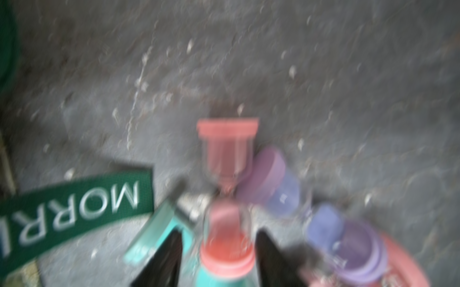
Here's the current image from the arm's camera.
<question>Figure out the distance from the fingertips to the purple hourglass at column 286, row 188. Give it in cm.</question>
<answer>5.1 cm</answer>
